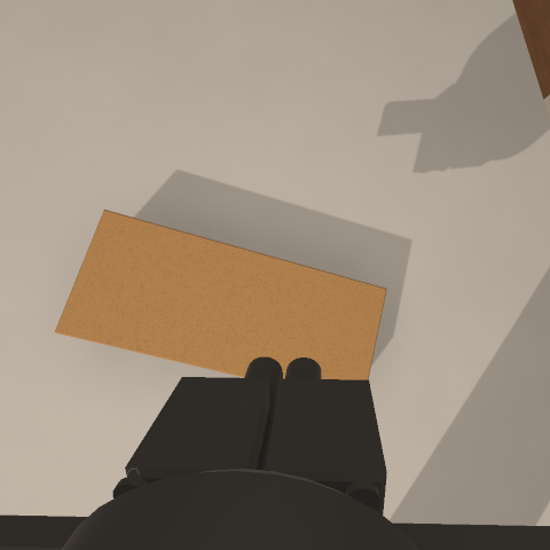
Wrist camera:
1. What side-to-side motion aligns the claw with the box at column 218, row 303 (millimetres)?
left 44
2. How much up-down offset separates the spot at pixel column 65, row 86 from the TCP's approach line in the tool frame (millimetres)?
up 106
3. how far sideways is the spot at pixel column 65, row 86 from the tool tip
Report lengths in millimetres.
left 153
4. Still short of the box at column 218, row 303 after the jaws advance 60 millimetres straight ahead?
yes
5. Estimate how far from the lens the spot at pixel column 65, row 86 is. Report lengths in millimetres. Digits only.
228
